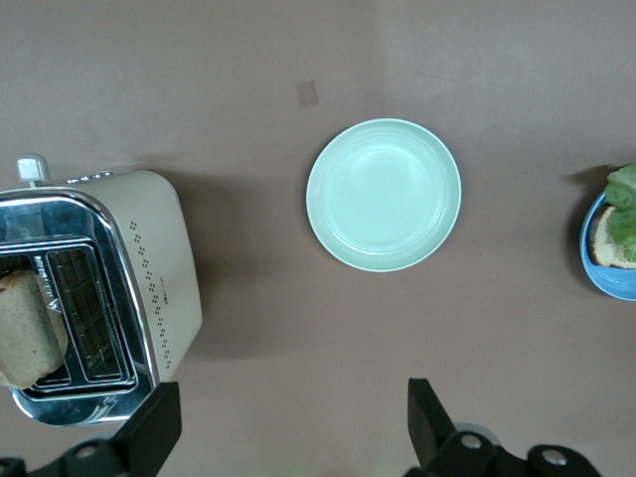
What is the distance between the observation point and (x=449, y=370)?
1.961 feet

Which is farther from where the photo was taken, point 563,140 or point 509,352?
point 509,352

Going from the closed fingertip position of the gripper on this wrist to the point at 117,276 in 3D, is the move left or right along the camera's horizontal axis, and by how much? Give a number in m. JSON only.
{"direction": "left", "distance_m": 0.176}

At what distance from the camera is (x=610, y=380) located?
60.8 centimetres

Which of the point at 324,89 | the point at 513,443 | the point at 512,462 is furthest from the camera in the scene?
the point at 513,443

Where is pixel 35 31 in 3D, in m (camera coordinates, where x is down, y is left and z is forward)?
(-0.250, 0.337, 0.452)

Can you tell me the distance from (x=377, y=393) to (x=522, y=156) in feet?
1.336

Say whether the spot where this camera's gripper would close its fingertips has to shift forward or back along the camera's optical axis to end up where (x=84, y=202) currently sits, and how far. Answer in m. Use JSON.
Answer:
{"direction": "forward", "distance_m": 0.168}

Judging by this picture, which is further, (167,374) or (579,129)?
(579,129)

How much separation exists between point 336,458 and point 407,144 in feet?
1.710

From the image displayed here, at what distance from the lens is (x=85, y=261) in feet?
1.287

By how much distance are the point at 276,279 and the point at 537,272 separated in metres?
0.375

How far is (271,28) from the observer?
45.5 cm

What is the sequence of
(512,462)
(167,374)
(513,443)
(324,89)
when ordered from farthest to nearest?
(513,443) > (324,89) > (167,374) > (512,462)

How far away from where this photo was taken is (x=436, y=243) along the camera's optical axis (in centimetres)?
51.8

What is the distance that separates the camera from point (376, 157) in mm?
494

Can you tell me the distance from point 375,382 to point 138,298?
0.387 metres

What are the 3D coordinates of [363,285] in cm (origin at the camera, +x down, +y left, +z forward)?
(6.2, -6.0, 55.5)

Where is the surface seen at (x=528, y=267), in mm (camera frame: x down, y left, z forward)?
(36, -298, 550)

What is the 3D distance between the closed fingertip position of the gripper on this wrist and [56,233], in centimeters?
29.1

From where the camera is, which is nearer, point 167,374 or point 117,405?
point 117,405

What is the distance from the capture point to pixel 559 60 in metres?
0.471

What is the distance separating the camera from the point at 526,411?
0.623 m

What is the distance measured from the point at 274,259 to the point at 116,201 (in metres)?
0.229

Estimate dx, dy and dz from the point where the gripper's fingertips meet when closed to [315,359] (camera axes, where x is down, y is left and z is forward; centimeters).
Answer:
(11.6, -0.2, 42.4)

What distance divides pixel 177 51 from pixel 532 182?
19.06 inches

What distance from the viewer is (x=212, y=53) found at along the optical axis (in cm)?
46.2
